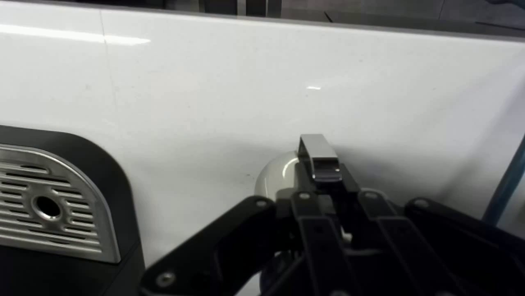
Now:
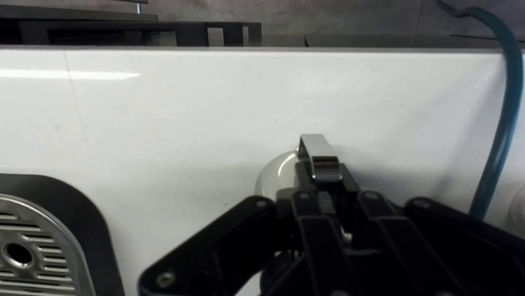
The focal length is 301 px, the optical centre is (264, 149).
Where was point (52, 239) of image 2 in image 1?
[81, 195]
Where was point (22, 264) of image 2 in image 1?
[50, 217]
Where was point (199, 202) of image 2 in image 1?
[222, 171]
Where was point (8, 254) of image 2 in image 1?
[37, 206]
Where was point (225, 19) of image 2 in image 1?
out of view
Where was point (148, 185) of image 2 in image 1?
[174, 151]
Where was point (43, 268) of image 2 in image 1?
[70, 222]
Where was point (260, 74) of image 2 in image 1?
[297, 48]
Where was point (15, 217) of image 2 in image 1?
[46, 171]
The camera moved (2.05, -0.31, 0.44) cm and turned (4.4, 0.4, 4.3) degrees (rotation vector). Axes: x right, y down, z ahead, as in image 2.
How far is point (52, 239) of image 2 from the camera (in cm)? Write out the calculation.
Match in image 1: (81, 195)
Lens distortion: small
Without the rotation = (81, 195) rotated by (-4.4, -0.4, -4.3) degrees = (80, 233)
Shift in x = 80 - 52 = 28 px
Pixels from centre = 80 - 264 = -184 px
Depth = (focal length * move right - pixels from centre * move ahead) / shift = (301 * 2.05 - (-184) * 0.44) / 28 = (617.05 - (-80.96)) / 28 = 698.01 / 28 = 24.9 cm
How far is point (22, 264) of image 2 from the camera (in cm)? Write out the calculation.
Match in image 1: (50, 217)
Lens distortion: small
Without the rotation = (50, 217) rotated by (-4.4, -0.4, -4.3) degrees = (49, 259)
Shift in x = 49 - 22 = 27 px
Pixels from centre = 49 - 264 = -215 px
Depth = (focal length * move right - pixels from centre * move ahead) / shift = (301 * 2.05 - (-215) * 0.44) / 27 = (617.05 - (-94.6)) / 27 = 711.65 / 27 = 26.4 cm
